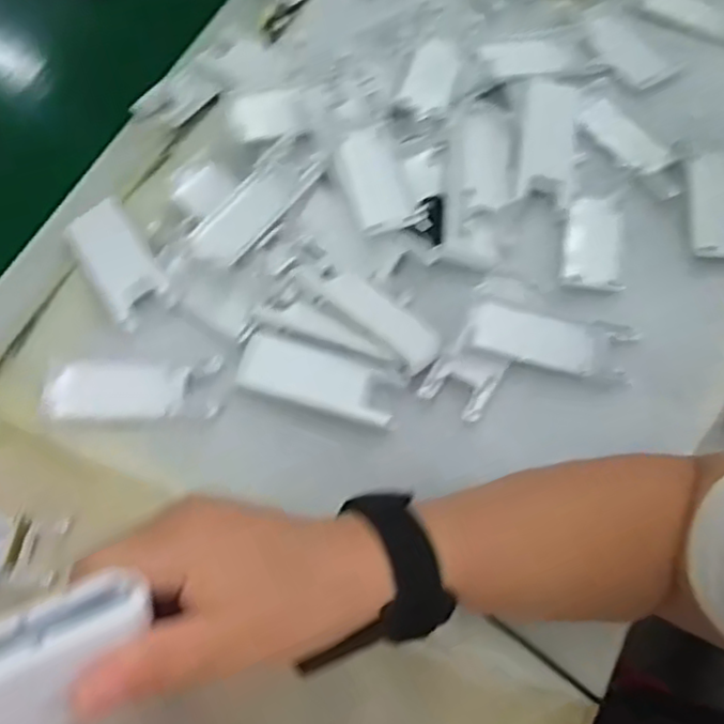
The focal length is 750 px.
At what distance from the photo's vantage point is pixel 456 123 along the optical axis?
1.701 feet

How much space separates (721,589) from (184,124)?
0.442 metres

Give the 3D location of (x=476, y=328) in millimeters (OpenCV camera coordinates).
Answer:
(70, -20, 456)

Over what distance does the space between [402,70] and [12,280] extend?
308 mm

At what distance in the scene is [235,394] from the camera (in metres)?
0.456

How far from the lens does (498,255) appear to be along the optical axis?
0.486 meters

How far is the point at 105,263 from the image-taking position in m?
0.486

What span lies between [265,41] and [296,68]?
5.0 centimetres

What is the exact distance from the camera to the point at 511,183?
502 millimetres

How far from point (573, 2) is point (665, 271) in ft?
0.798

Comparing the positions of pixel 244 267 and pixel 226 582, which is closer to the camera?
pixel 226 582

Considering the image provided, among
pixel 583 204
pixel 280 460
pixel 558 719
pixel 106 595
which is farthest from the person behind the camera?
pixel 583 204

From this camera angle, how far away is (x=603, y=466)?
0.367 metres

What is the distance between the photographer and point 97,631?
0.252 metres

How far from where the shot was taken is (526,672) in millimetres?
384

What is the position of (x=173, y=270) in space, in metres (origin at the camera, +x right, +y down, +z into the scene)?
(-0.121, -0.059, 0.483)

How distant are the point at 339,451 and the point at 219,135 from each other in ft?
0.778

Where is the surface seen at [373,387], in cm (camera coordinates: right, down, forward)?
(0.7, 1.5, 44.8)

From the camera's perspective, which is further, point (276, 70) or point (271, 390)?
point (276, 70)

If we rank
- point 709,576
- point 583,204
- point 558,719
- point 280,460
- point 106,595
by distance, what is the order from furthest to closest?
point 583,204, point 280,460, point 558,719, point 709,576, point 106,595

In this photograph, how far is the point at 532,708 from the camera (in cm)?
38.1

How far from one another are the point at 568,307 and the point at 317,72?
0.240m

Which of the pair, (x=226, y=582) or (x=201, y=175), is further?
(x=201, y=175)
